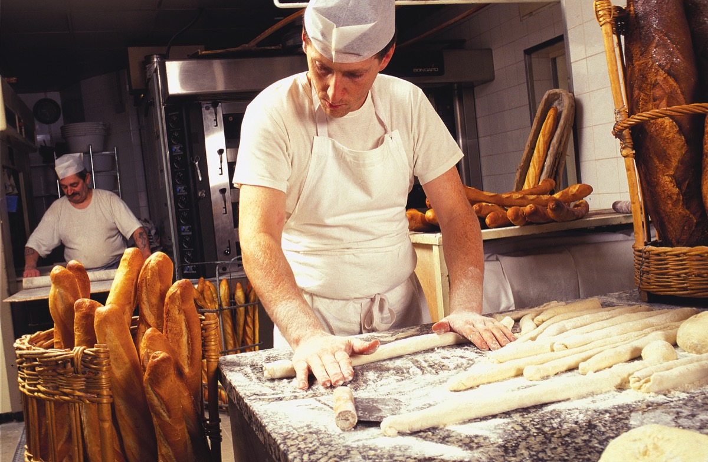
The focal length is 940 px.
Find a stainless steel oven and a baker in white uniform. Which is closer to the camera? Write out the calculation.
Stainless steel oven: pixel (212, 137), depth ≈ 442.0 cm
Baker in white uniform: pixel (84, 223), depth ≈ 498.1 cm
Compare the depths: 442.0 < 498.1
Answer: stainless steel oven
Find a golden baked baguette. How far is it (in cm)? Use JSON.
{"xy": [184, 333], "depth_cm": 183.3}
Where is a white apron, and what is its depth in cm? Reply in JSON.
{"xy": [354, 236], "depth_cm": 221.8}
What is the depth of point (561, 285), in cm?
291.6
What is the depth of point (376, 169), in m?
2.195
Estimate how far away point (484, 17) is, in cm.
494.1
